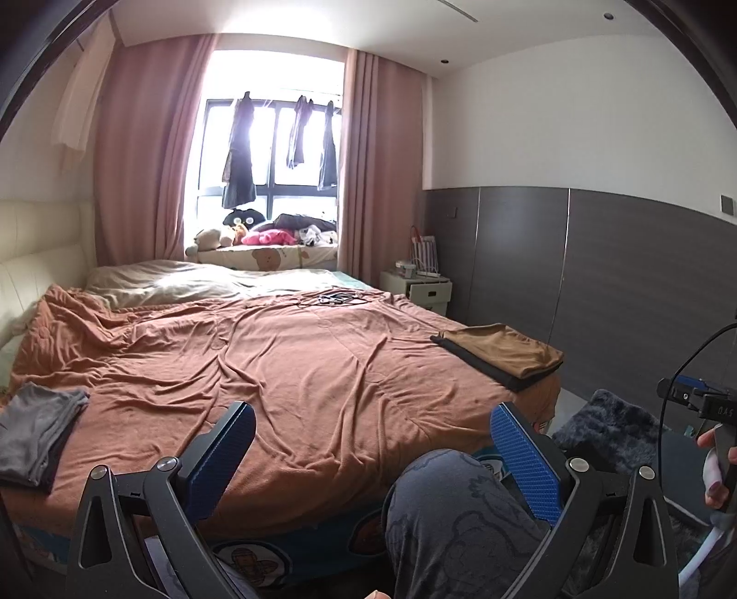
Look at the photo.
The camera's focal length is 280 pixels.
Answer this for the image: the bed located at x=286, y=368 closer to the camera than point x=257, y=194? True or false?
True

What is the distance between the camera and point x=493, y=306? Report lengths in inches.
69.7 in

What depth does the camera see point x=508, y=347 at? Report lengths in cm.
75.8 cm

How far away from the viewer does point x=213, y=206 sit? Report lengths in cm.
203.1 cm

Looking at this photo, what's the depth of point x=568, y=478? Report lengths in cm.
6.6 cm

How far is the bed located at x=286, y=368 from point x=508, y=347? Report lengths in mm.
621 mm

